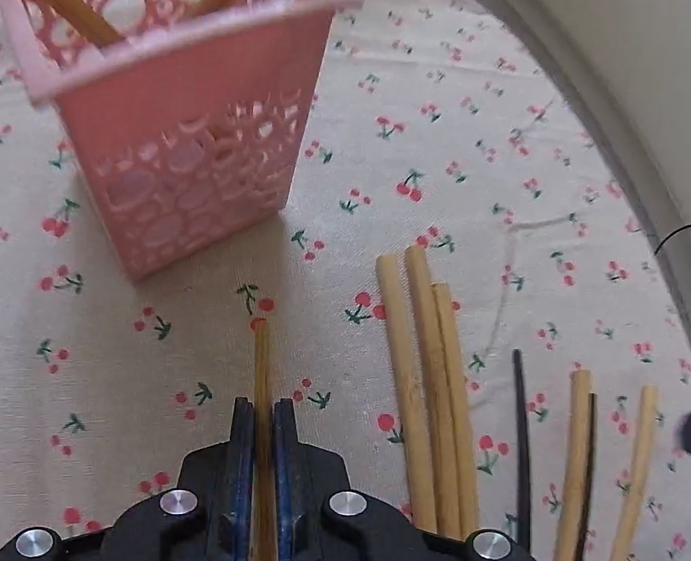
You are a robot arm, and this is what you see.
How far does the camera sit from the point at <304, 176>? [inches] Just the number.
7.6
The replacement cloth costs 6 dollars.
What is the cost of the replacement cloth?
The replacement cloth costs 6 dollars.
Which object lies further away from the lens, the thin wooden chopstick at <263, 366> or the pink perforated basket at <184, 113>?
thin wooden chopstick
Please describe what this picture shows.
The picture shows a black gripper with a thin wooden stick between its jaws, above a cherry-patterned cloth on which a pink perforated basket stands and several light wooden and black sticks lie.
Compute the depth of the point at <514, 186> in camera coordinates. [inches] Just the number.
8.9
Estimate depth: the point at <395, 39>. [inches] Just the number.
10.1
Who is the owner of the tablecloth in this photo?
The photo does not show who owns the tablecloth.
